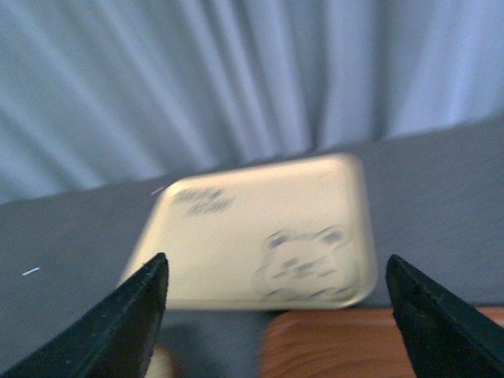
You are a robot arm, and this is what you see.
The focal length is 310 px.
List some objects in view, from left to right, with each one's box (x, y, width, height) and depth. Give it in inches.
1. gray curtain: [0, 0, 504, 203], 18.8 in
2. beige tray: [124, 154, 252, 155], 15.1 in

